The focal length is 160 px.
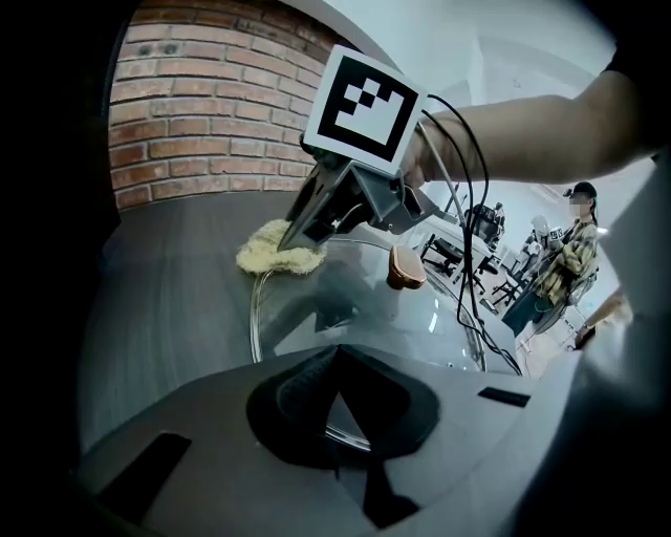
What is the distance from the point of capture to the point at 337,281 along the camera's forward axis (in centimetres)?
21.3

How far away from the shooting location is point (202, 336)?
0.358ft

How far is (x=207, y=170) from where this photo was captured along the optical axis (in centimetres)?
35.8

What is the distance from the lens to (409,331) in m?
0.170

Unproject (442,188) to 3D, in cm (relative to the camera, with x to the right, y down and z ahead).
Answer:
(114.3, -84.9, 142.2)

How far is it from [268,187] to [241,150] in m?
0.165

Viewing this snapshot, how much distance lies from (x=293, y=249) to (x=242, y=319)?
88mm

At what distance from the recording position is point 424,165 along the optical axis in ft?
0.407

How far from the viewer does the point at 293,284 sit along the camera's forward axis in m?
0.188

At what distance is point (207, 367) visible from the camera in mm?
91

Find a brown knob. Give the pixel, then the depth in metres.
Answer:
(406,270), 0.139 metres

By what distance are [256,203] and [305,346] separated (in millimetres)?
415

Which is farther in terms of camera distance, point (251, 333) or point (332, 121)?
point (251, 333)

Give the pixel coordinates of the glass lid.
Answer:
[419, 314]

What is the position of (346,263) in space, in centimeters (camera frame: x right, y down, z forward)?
(1.5, -0.5, 25.4)

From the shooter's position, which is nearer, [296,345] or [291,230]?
[296,345]

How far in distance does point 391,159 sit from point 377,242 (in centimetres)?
28.2

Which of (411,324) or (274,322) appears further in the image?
(411,324)

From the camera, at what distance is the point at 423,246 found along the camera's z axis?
175.5 cm
